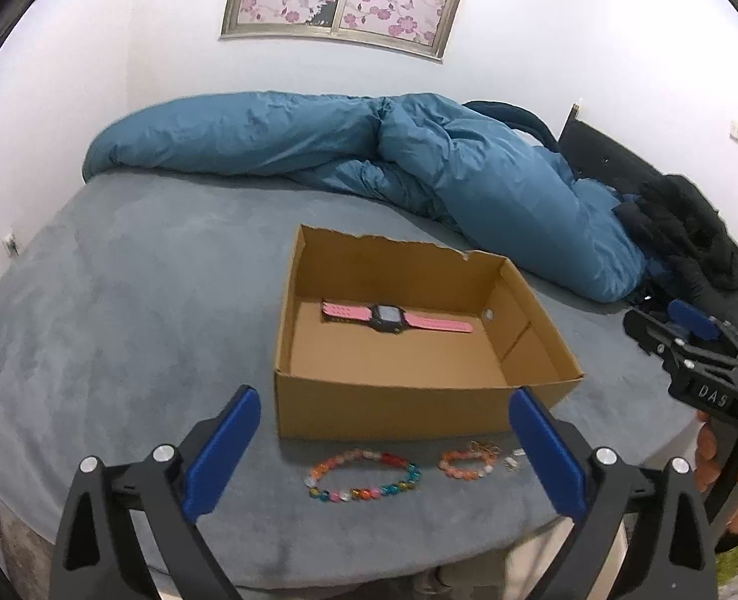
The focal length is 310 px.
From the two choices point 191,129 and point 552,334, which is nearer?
point 552,334

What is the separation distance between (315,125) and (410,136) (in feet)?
0.70

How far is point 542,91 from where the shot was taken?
1.33m

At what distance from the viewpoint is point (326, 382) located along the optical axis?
202 mm

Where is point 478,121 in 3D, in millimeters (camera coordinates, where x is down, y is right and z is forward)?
(-431, 257, 618)

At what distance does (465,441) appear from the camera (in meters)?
0.30

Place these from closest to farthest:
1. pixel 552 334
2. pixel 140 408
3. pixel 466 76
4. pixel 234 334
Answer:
pixel 140 408
pixel 552 334
pixel 234 334
pixel 466 76

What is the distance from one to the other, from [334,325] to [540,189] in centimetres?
45.4

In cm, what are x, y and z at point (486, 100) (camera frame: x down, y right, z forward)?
(-130.9, 75.1, 160.1)

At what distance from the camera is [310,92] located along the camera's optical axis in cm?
147.3

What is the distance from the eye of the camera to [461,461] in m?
0.28

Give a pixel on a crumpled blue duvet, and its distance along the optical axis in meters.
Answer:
[481,179], 0.522 meters

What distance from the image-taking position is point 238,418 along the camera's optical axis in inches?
3.62

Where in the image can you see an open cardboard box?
[421,405]

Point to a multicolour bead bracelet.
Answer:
[363, 475]

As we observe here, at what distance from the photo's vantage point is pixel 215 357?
313 millimetres

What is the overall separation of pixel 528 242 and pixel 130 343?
2.205 ft

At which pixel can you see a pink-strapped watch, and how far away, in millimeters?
(396,317), 405 millimeters

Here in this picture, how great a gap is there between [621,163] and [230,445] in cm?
157.8

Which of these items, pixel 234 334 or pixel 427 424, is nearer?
pixel 427 424

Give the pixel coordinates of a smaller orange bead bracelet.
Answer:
[466, 462]

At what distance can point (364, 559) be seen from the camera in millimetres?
192
